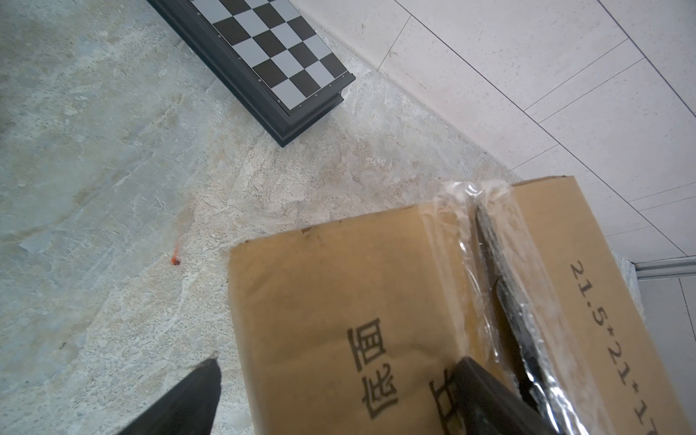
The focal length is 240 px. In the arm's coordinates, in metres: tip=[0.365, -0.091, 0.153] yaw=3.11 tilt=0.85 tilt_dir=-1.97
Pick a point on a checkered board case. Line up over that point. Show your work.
Checkered board case: at (255, 40)
Where the gripper would land: (334, 371)
Error right in the picture ≈ -0.047 m
Error up in the picture ≈ 0.289 m
Picture right, in the arm's axes = (cos(yaw), sin(yaw)) = (cos(3.11), sin(3.11)) = (-1.000, 0.032)
Picture up, in the arm's axes = (-sin(yaw), cos(yaw)) = (-0.032, -1.000)
Move = error right × picture right + error up × picture up = -0.047 × (-1.000, 0.032) + 0.289 × (-0.032, -1.000) = (0.038, -0.291) m
Goal = tip + move = (0.365, -0.091) + (0.038, -0.291) = (0.403, -0.382) m
Length of the move = √(0.038² + (-0.291)²) = 0.293 m
Lined up already (within 0.02 m)? 0.293 ≥ 0.02, so no
